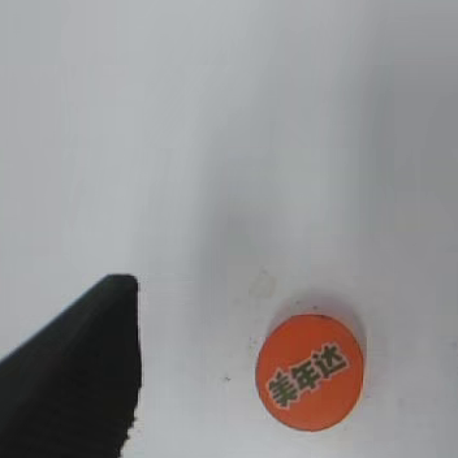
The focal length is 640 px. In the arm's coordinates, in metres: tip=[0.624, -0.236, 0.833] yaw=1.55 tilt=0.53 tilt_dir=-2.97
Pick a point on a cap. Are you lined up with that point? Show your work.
Cap: pixel (309, 371)
Going straight down, the gripper lands at: (326, 297)
Gap right in the picture ≈ -0.004 m
Gap up in the picture ≈ -0.017 m
Picture right, in the arm's axes = (cos(yaw), sin(yaw)) = (cos(1.55), sin(1.55)) = (0.021, 1.000)
Picture up, in the arm's axes = (-sin(yaw), cos(yaw)) = (-1.000, 0.021)
Move = gap right × picture right + gap up × picture up = -0.004 × (0.021, 1.000) + (-0.017) × (-1.000, 0.021) = (0.017, -0.004) m
New position = tip + move = (0.624, -0.236) + (0.017, -0.004) = (0.641, -0.240) m
Length of the move = √(0.017² + (-0.004)²) = 0.017 m
Lined up (within 0.02 m)? 0.017 < 0.02, so yes
